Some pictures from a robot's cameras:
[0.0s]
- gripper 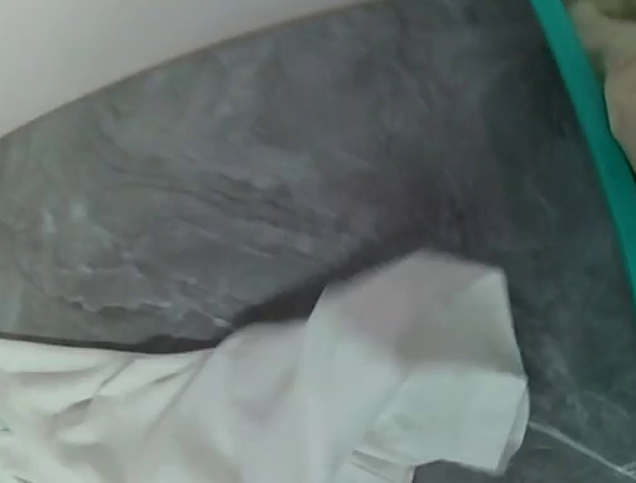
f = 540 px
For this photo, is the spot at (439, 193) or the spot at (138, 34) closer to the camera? The spot at (439, 193) is closer to the camera.
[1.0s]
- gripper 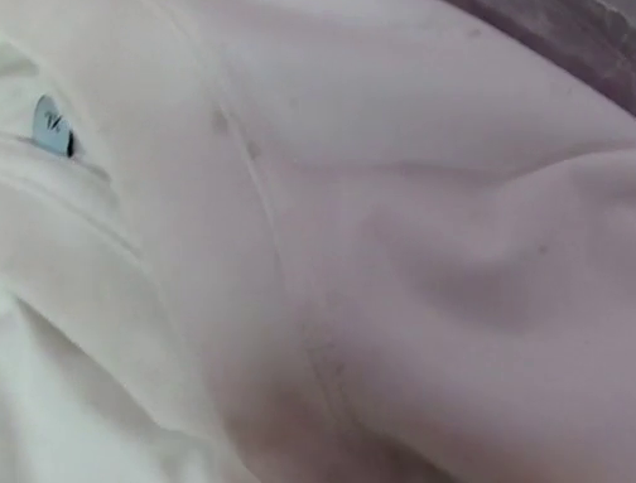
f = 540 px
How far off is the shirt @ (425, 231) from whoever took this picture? It's roughly 97 millimeters from the lens.
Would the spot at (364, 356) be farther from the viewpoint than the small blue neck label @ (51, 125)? No
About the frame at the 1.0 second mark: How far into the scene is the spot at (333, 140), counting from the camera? About 110 millimeters from the camera.
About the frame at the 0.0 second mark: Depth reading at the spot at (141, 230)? It's roughly 337 millimeters from the lens.
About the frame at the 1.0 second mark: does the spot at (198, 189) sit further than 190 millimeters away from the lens No
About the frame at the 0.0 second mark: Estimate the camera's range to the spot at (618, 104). Roughly 163 millimeters from the viewpoint.
